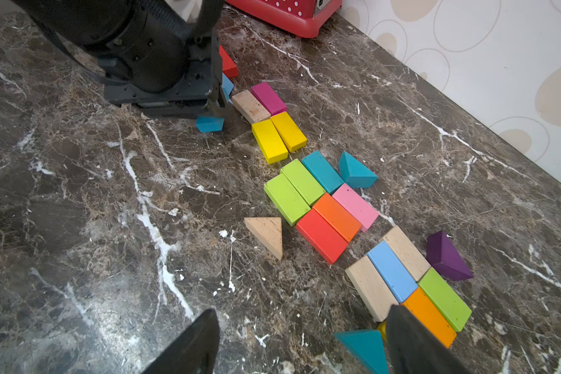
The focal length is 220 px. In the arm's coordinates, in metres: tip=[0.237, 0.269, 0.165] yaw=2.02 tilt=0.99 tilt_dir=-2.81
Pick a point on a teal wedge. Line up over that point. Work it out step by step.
Teal wedge: pixel (365, 351)
Going straight down, the gripper lands at: (279, 323)
Offset right in the picture ~ 0.078 m
Offset up in the picture ~ -0.021 m
Picture right, in the arm's axes = (cos(yaw), sin(yaw)) = (cos(2.02), sin(2.02)) = (-0.434, 0.901)
Picture up, in the arm's axes = (-sin(yaw), cos(yaw)) = (-0.901, -0.434)
Move = offset right * picture right + offset up * picture up = 0.078 * (-0.434, 0.901) + (-0.021) * (-0.901, -0.434) = (-0.015, 0.079) m
Target = tip + move = (0.237, 0.269) + (-0.015, 0.079) = (0.222, 0.348) m
Distance to move = sqrt((-0.015)**2 + 0.079**2) = 0.080 m
Lined up to begin with (within 0.02 m)? 0.080 >= 0.02, so no
